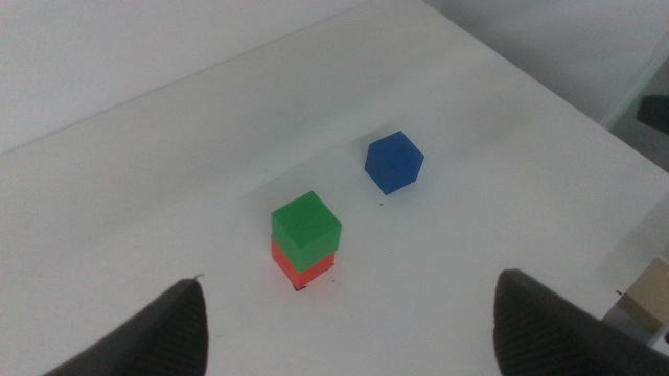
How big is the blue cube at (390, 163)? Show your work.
Actual size ≈ 6.7 cm
Edge pixels: (372, 178), (414, 145)
Size in pixels = √((414 − 372)² + (178 − 145)²) = 53 px
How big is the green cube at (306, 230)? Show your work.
Actual size ≈ 6.8 cm
Edge pixels: (288, 203), (324, 257)
Size in pixels = √((324 − 288)² + (257 − 203)²) = 65 px
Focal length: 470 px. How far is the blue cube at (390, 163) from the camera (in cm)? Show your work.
Depth = focal length × actual size ÷ size in pixels = 470 × 6.7 ÷ 53 = 59.4 cm
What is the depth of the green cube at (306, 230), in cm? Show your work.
Depth = focal length × actual size ÷ size in pixels = 470 × 6.8 ÷ 65 = 49.2 cm
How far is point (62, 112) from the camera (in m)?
0.614
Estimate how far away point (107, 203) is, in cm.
57.1
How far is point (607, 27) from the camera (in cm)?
77.0
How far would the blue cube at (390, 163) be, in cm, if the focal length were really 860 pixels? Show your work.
Depth = focal length × actual size ÷ size in pixels = 860 × 6.7 ÷ 53 = 108.7 cm
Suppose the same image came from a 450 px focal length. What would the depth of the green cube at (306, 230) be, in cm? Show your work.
Depth = focal length × actual size ÷ size in pixels = 450 × 6.8 ÷ 65 = 47.1 cm
